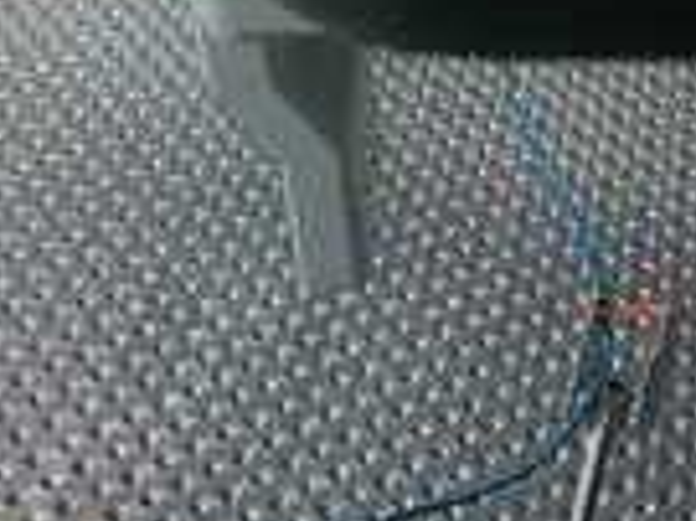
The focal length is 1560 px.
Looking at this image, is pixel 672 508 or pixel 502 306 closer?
pixel 672 508

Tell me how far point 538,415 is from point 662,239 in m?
0.141

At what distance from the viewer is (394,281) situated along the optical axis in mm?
748

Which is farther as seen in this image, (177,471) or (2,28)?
(2,28)

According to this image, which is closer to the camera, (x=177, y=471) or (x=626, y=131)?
(x=177, y=471)

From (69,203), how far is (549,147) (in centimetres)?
24.9

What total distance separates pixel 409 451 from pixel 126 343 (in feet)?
0.447

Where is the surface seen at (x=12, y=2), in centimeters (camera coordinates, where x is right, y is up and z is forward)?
(-18.5, 14.4, 89.3)

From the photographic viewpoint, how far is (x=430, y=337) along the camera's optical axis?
2.365ft

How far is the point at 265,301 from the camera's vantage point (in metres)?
0.732

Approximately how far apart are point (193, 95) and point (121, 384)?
8.17 inches

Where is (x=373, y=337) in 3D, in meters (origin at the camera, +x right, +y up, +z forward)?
(0.012, -0.035, 0.719)

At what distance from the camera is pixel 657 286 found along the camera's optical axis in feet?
2.475

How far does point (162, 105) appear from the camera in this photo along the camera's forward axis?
835mm

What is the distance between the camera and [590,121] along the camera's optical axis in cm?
84.8

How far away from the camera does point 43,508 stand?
641 mm

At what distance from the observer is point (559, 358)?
0.716 metres
